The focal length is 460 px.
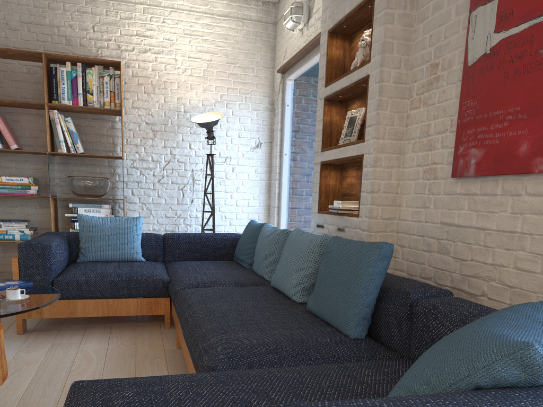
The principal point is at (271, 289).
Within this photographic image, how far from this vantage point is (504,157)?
1.87 metres

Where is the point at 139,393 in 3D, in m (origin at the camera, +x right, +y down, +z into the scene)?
(-0.38, 0.30, 1.33)

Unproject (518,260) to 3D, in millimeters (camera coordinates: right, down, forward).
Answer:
(991, -115, 1852)

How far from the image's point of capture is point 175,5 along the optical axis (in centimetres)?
466

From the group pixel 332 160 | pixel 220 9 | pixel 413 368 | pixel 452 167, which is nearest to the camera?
pixel 413 368

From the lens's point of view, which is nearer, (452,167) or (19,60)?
(452,167)

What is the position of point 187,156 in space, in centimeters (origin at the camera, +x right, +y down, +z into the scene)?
(-90, -143, 498)

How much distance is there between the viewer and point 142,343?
122 inches

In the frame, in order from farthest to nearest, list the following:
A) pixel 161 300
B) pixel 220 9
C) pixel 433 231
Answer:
1. pixel 220 9
2. pixel 161 300
3. pixel 433 231

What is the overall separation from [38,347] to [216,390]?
2.07 meters

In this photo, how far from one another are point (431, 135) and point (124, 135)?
3.43 metres

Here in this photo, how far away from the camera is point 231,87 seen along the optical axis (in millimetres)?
4960

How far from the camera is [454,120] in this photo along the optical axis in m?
2.21

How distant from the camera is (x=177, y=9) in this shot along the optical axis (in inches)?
184

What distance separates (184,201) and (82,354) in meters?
2.61

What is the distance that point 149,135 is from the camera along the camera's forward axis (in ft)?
15.8

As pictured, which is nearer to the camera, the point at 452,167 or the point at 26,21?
the point at 452,167

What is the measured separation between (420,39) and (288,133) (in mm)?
2532

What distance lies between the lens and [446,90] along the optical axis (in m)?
2.27

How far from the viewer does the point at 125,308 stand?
3.35 metres

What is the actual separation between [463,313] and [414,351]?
0.28 metres

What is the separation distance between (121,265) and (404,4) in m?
2.62
